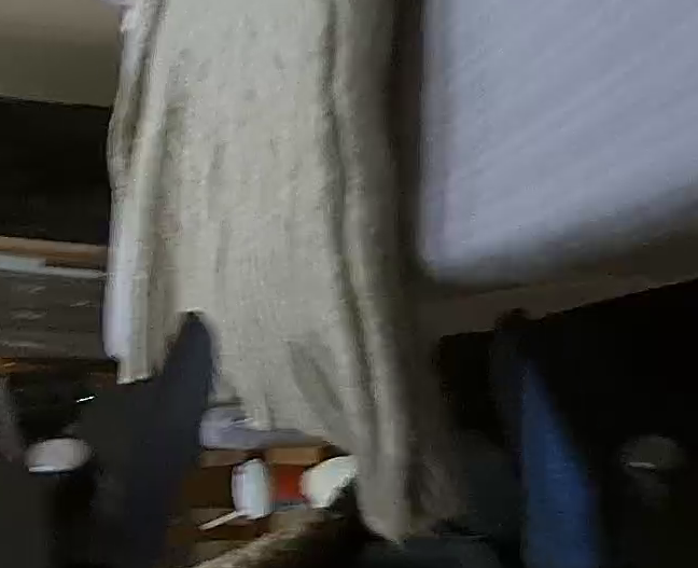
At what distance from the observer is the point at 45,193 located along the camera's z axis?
5.343 ft

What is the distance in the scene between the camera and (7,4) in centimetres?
103.8

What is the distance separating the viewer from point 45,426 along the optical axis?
39.4 cm

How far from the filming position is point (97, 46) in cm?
122.3

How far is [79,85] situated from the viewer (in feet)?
4.50
